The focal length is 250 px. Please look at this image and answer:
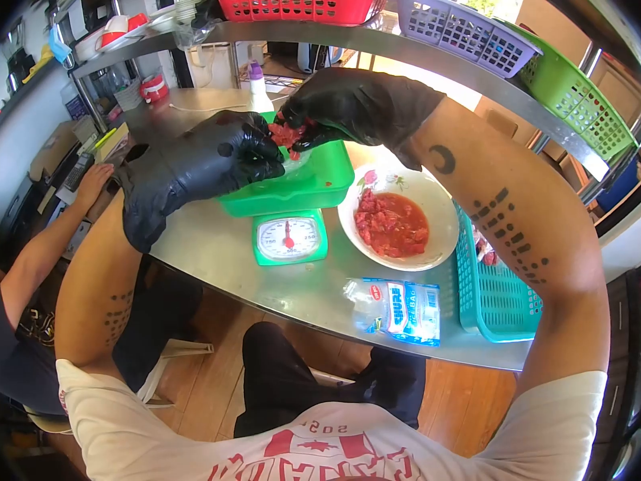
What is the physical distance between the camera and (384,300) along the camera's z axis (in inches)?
13.74

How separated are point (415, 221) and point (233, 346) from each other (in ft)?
3.36

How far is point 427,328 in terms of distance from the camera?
0.36 meters

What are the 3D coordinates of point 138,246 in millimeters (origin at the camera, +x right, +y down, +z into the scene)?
(-145, 4, 158)

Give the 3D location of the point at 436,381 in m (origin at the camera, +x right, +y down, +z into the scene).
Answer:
(0.589, 0.715, 1.003)

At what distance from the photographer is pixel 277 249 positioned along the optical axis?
1.282ft

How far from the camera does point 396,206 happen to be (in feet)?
1.50

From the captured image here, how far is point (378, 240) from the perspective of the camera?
16.54 inches

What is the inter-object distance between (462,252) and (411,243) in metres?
0.11

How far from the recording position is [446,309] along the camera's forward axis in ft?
1.38

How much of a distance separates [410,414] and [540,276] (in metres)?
0.51

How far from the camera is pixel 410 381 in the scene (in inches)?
19.76

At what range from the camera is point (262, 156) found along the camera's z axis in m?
0.22

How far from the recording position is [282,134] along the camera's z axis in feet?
0.81

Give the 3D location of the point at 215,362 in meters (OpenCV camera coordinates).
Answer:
(-0.516, 0.597, 1.022)
